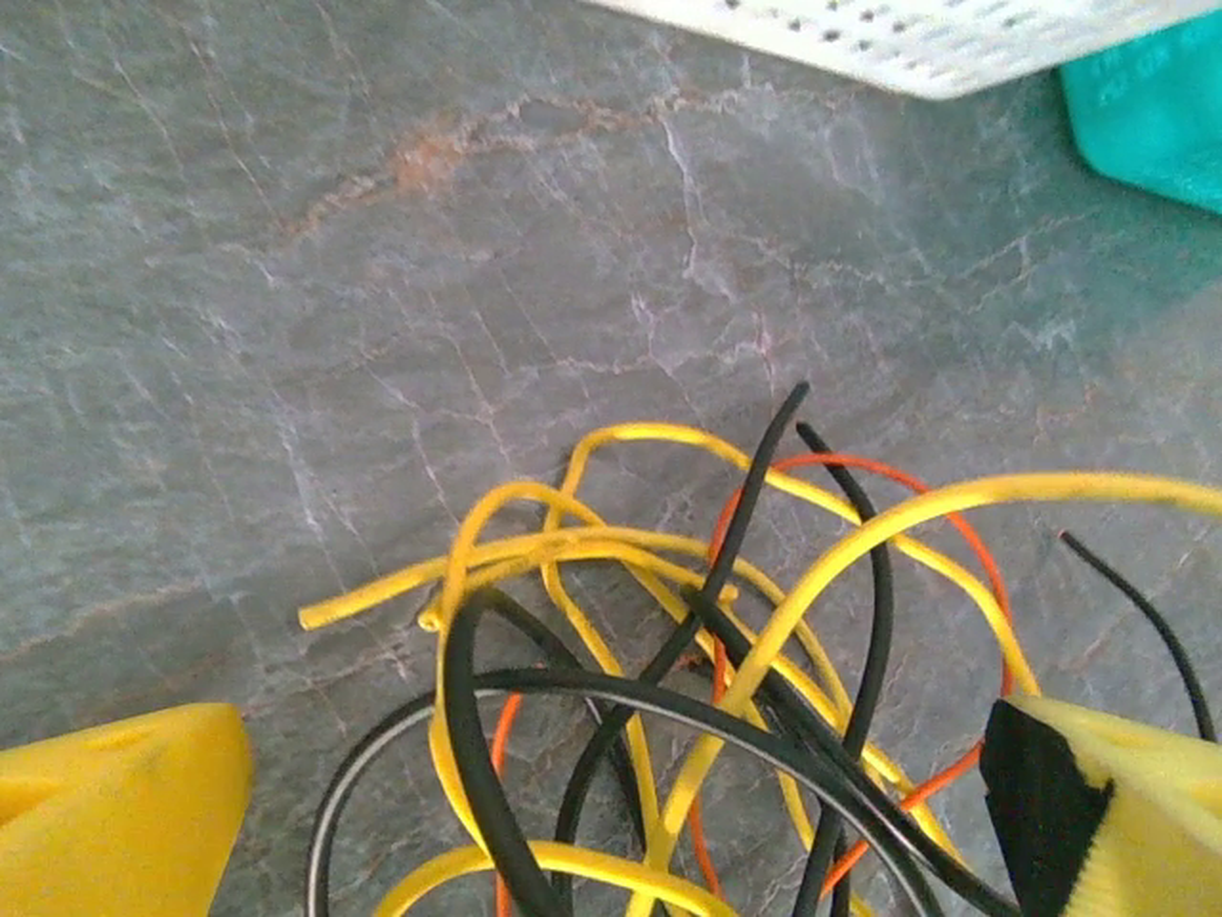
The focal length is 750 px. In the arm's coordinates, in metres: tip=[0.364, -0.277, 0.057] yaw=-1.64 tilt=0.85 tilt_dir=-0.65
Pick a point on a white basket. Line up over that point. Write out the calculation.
White basket: pixel (936, 48)
Going straight down, the gripper lands at: (484, 712)
Error right in the picture ≈ 0.100 m
Error up in the picture ≈ 0.152 m
Picture right, in the arm's axes = (cos(yaw), sin(yaw)) = (cos(-1.64), sin(-1.64)) = (-0.069, -0.998)
Picture up, in the arm's axes = (-sin(yaw), cos(yaw)) = (0.998, -0.069)
Move = error right × picture right + error up × picture up = 0.100 × (-0.069, -0.998) + 0.152 × (0.998, -0.069) = (0.145, -0.110) m
New position = tip + move = (0.364, -0.277) + (0.145, -0.110) = (0.509, -0.387) m
Length of the move = √(0.145² + (-0.110)²) = 0.182 m
Lined up before the move (within 0.02 m)? 0.182 ≥ 0.02, so no
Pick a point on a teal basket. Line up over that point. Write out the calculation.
Teal basket: pixel (1142, 96)
Going straight down, the gripper lands at: (484, 712)
Error right in the picture ≈ 0.205 m
Error up in the picture ≈ 0.180 m
Picture right, in the arm's axes = (cos(yaw), sin(yaw)) = (cos(-1.64), sin(-1.64)) = (-0.069, -0.998)
Picture up, in the arm's axes = (-sin(yaw), cos(yaw)) = (0.998, -0.069)
Move = error right × picture right + error up × picture up = 0.205 × (-0.069, -0.998) + 0.180 × (0.998, -0.069) = (0.165, -0.217) m
New position = tip + move = (0.364, -0.277) + (0.165, -0.217) = (0.529, -0.494) m
Length of the move = √(0.165² + (-0.217)²) = 0.273 m
Lined up before the move (within 0.02 m)? 0.273 ≥ 0.02, so no
